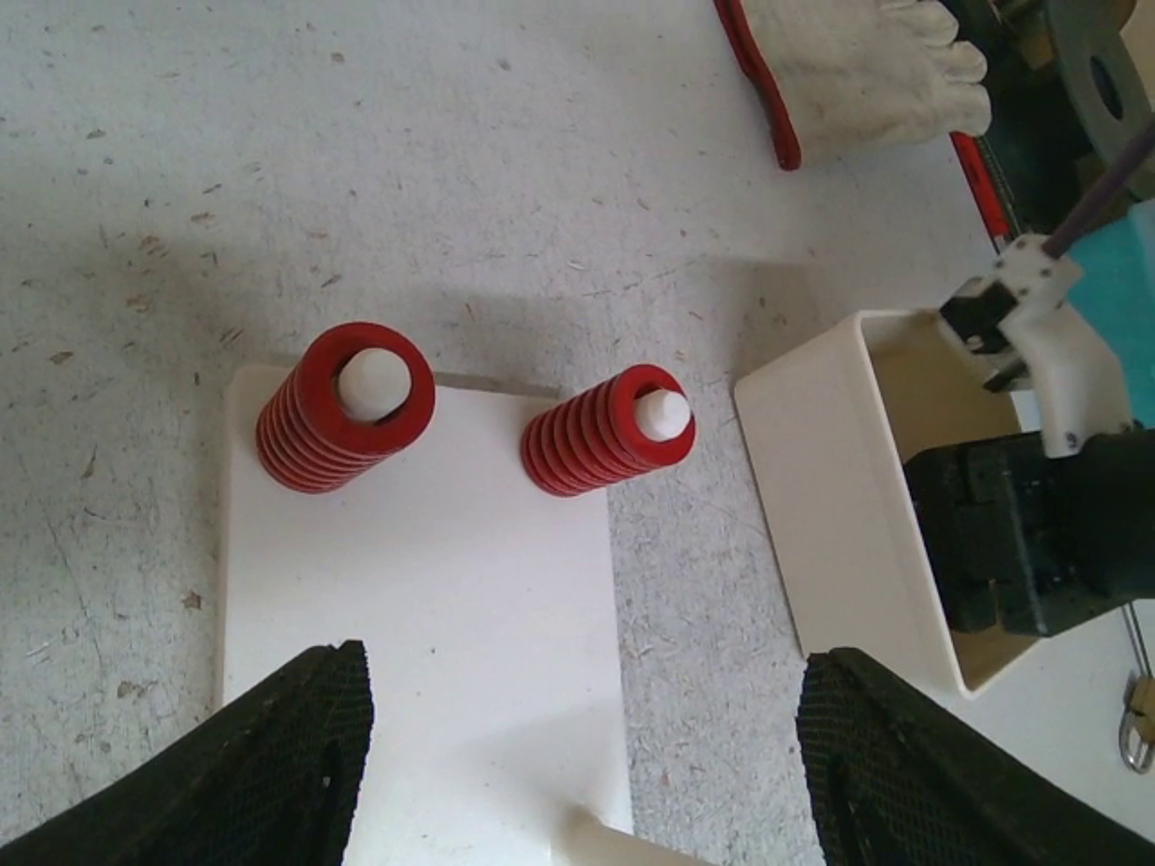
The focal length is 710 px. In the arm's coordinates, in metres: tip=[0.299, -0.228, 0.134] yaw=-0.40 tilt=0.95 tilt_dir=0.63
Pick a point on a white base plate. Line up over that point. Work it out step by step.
White base plate: pixel (471, 578)
Where the gripper would land: (332, 682)
Error right in the image: about 0.034 m
Error up in the image: about 0.030 m
Image right, in the arm's axes = (cos(yaw), sin(yaw)) = (cos(-0.40), sin(-0.40)) = (0.921, -0.389)
Image up, in the arm's axes = (-sin(yaw), cos(yaw)) = (0.389, 0.921)
Move = error right * image right + error up * image up = 0.034 * (0.921, -0.389) + 0.030 * (0.389, 0.921) = (0.043, 0.014) m
Goal = tip + move = (0.299, -0.228) + (0.043, 0.014) = (0.342, -0.214) m
Length of the move = sqrt(0.043^2 + 0.014^2) = 0.045 m
Lined up before the move (within 0.02 m)? 0.045 >= 0.02, so no
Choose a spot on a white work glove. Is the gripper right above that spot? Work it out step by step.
White work glove: pixel (849, 73)
Where the gripper would land: (332, 682)
Error right in the image: about 0.246 m
Error up in the image: about 0.332 m
Image right, in the arm's axes = (cos(yaw), sin(yaw)) = (cos(-0.40), sin(-0.40)) = (0.921, -0.389)
Image up, in the arm's axes = (-sin(yaw), cos(yaw)) = (0.389, 0.921)
Move = error right * image right + error up * image up = 0.246 * (0.921, -0.389) + 0.332 * (0.389, 0.921) = (0.356, 0.210) m
Goal = tip + move = (0.299, -0.228) + (0.356, 0.210) = (0.655, -0.018) m
Length of the move = sqrt(0.356^2 + 0.210^2) = 0.413 m
Lined up (within 0.02 m)? 0.413 >= 0.02, so no
